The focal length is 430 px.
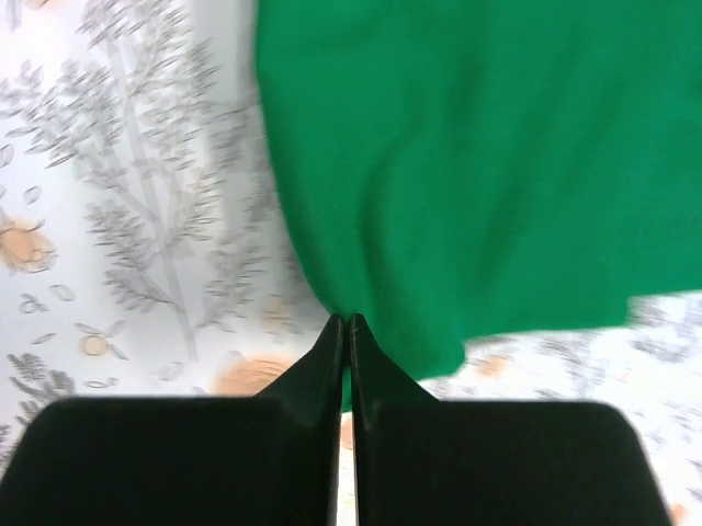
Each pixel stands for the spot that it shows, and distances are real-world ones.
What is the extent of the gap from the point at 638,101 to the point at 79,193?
24.5 cm

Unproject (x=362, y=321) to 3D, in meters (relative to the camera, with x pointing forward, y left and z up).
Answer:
(0.135, -0.003, -0.017)

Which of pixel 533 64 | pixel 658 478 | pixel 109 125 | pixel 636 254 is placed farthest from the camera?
pixel 658 478

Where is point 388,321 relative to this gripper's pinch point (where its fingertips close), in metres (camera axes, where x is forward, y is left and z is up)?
(0.048, -0.019, -0.005)

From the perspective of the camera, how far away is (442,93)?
0.594 ft

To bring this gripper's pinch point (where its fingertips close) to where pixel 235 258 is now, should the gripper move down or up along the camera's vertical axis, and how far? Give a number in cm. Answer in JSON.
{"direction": "up", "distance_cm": 2.3}

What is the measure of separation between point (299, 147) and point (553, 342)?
0.17m

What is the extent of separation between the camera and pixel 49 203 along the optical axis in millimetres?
162

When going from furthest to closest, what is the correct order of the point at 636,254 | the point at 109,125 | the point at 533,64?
the point at 636,254 > the point at 533,64 > the point at 109,125

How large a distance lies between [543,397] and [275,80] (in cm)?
21.9

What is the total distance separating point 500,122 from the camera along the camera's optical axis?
18.7cm

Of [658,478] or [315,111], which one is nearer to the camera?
[315,111]

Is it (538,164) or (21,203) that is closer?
(21,203)

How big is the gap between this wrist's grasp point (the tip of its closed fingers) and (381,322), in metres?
0.05

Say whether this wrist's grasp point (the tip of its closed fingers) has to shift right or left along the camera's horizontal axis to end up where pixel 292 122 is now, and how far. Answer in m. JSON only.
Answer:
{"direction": "left", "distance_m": 0.022}

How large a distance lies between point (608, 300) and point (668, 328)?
2.46 inches

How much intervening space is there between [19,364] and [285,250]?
120 mm

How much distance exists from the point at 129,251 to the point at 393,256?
0.11 m

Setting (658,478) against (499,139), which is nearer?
(499,139)

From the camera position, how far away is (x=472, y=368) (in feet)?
0.75

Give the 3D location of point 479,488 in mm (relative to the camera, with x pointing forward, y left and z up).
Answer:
(30, -9, -15)

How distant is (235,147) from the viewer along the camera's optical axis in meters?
0.17

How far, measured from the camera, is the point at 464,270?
0.667 feet

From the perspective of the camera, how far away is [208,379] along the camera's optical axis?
198 mm

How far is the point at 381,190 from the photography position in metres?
0.18

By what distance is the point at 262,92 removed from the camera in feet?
0.55

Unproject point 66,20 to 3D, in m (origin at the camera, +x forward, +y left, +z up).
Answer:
(0.148, 0.099, 0.086)
